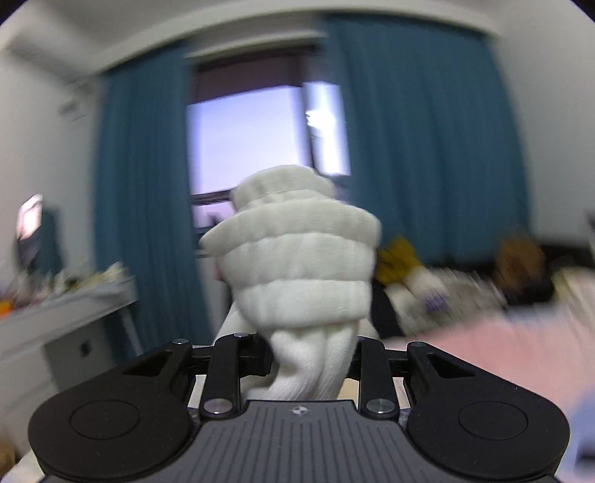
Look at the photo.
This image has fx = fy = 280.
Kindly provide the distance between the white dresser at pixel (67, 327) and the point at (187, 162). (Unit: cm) 127 centimeters
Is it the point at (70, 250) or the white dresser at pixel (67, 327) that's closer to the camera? the white dresser at pixel (67, 327)
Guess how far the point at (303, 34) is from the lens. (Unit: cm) 156 centimeters
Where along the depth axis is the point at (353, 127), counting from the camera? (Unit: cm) 150 centimeters
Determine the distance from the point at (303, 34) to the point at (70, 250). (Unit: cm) 232 centimeters
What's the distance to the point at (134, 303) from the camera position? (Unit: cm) 171 centimeters
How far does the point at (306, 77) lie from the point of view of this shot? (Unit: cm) 173 centimeters
